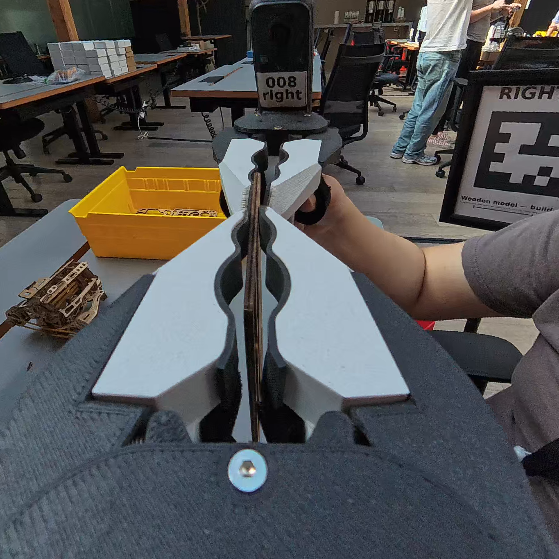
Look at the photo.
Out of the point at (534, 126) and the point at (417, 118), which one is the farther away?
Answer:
the point at (417, 118)
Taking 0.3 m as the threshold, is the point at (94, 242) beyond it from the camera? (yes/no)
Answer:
yes
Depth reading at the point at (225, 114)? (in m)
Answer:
about 3.404 m
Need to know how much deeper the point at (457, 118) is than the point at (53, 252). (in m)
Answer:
about 2.378 m
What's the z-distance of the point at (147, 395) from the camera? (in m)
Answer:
about 0.066 m
